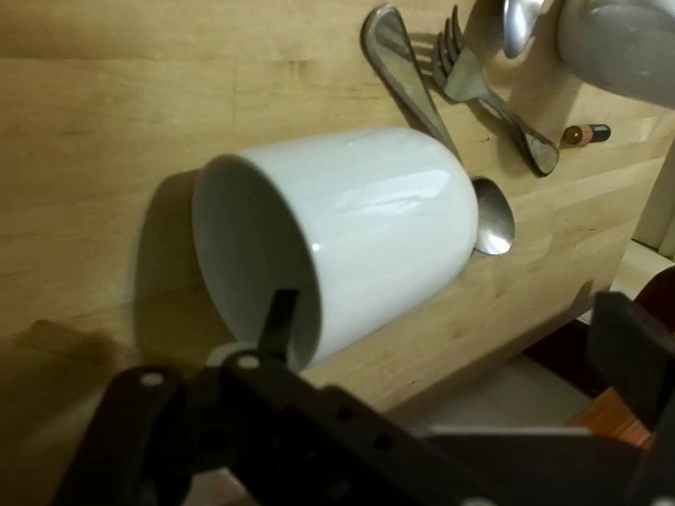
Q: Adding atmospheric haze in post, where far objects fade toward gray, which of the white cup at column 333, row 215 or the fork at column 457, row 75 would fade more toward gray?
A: the fork
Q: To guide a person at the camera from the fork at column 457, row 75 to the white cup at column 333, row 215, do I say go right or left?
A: left
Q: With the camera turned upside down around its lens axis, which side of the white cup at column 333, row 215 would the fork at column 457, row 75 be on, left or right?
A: left
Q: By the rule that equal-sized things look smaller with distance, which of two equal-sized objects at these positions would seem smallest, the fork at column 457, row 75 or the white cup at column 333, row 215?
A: the fork
